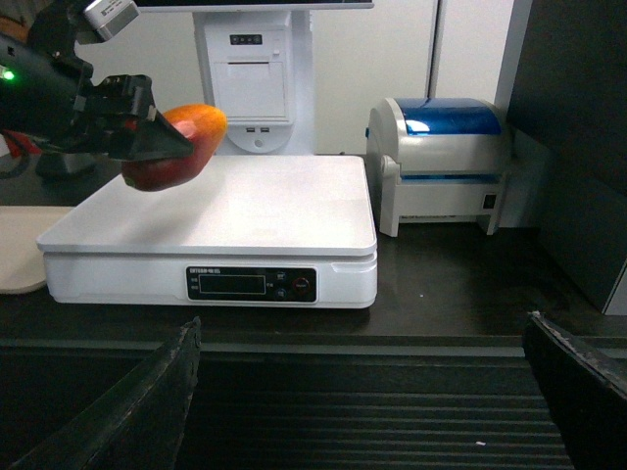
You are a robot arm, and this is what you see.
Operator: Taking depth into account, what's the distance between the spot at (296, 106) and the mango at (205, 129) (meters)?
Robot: 0.328
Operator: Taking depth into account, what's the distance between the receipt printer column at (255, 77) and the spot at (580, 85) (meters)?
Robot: 0.434
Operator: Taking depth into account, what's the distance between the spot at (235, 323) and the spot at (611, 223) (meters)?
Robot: 0.408
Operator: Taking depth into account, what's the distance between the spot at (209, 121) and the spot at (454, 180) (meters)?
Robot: 0.337
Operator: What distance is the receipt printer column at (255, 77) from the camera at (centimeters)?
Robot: 60.9
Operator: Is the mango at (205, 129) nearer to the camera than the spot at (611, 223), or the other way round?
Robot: mango at (205, 129)
